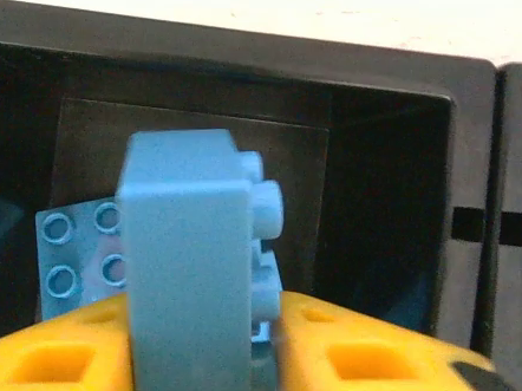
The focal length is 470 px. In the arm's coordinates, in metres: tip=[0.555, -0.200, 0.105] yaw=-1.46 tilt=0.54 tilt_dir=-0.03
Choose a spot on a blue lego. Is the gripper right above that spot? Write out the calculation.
Blue lego: at (188, 247)
Spot straight below the gripper: (208, 317)
Error right in the picture ≈ -0.005 m
Error up in the picture ≈ 0.018 m
Picture right, in the arm's axes = (cos(yaw), sin(yaw)) = (cos(-1.46), sin(-1.46)) = (0.111, -0.994)
Picture up, in the arm's axes = (-sin(yaw), cos(yaw)) = (0.994, 0.111)
Move = error right × picture right + error up × picture up = -0.005 × (0.111, -0.994) + 0.018 × (0.994, 0.111) = (0.017, 0.007) m
Target = tip + move = (0.555, -0.200) + (0.017, 0.007) = (0.572, -0.193) m
Length of the move = √(0.017² + 0.007²) = 0.018 m
Lined up (within 0.02 m)? 0.018 < 0.02, so yes
